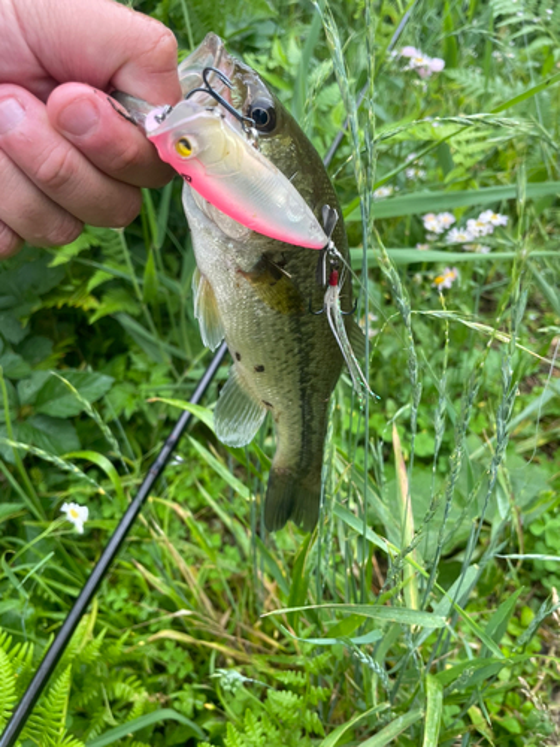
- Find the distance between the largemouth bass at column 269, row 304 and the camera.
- The camera is separated from the largemouth bass at column 269, row 304 by 291 millimetres.
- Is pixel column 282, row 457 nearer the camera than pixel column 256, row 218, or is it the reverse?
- In this photo, of pixel column 282, row 457 and pixel column 256, row 218, the one closer to the camera is pixel column 256, row 218.
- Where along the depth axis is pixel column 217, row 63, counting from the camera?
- Pixel column 217, row 63 sits 277 millimetres from the camera.
